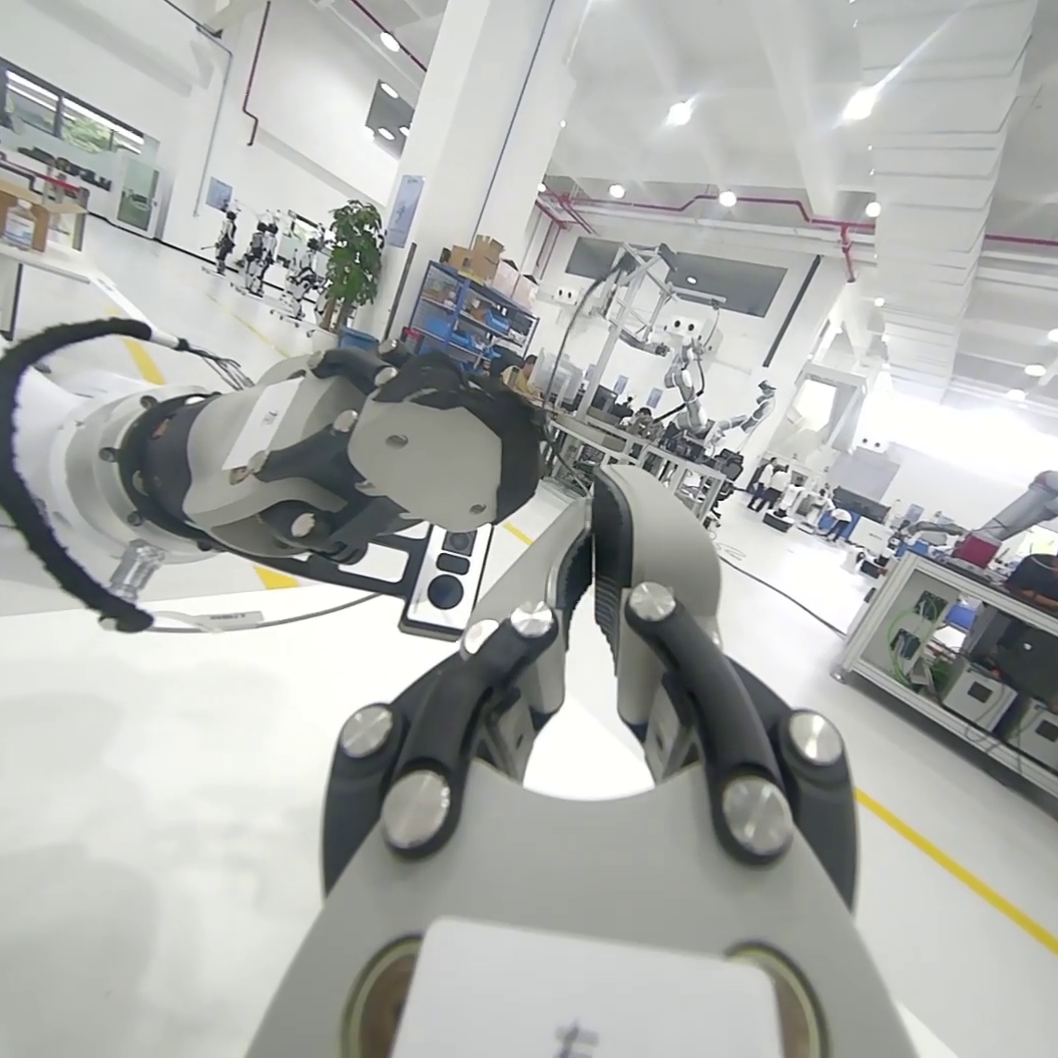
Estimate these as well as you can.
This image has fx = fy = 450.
Input: In photo terms, if a rope tied to the potted plant is pulled leftwards, does the potted plant move away from the centre or toward the centre?
Output: away from the centre
Input: A crop window starts centred on the image; to bring it closer to the potted plant, should it slide left or right?
Output: left
